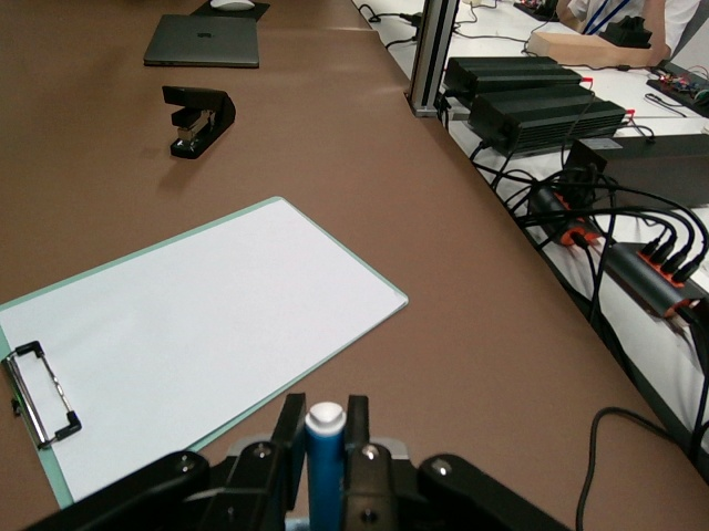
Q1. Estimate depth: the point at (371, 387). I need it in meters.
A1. 0.348m

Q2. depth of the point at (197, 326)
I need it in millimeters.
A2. 372mm

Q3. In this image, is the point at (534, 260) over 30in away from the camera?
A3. no

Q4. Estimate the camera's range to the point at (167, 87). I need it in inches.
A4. 20.6in

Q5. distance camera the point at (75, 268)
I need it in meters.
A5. 0.411m

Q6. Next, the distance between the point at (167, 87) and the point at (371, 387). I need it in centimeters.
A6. 44.0cm

